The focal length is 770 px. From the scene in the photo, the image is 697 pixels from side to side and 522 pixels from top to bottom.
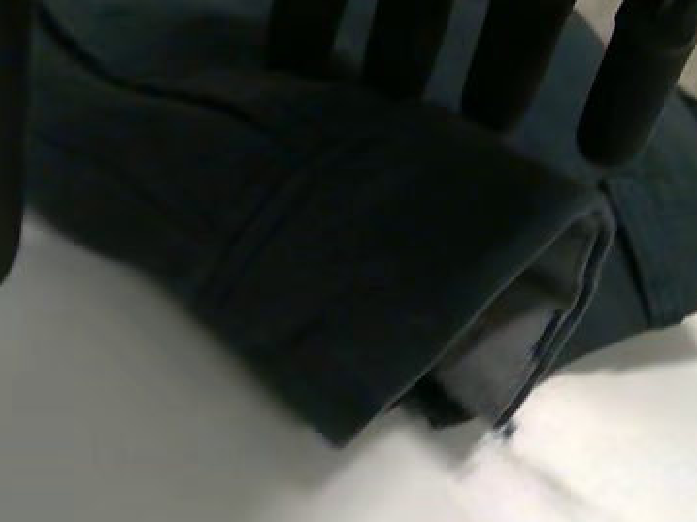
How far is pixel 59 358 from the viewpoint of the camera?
14.3cm

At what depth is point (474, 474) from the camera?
18.7 centimetres

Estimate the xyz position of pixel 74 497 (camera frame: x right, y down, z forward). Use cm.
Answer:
(-4.7, 4.0, 12.7)

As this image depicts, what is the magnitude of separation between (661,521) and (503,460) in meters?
0.06

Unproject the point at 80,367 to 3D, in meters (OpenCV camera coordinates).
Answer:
(-0.052, 0.021, 0.145)

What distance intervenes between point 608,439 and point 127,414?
159 millimetres

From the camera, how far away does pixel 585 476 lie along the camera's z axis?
21.6cm

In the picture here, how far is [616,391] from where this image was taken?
0.901 ft

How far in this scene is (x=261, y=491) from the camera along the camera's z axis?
149 millimetres

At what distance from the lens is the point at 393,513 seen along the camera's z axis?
0.16 metres

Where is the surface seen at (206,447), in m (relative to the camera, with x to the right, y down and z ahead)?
(-0.028, 0.037, 0.148)

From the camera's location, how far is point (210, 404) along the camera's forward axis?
15.5 centimetres

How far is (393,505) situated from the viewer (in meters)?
0.17

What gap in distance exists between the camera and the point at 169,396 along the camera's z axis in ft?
0.49
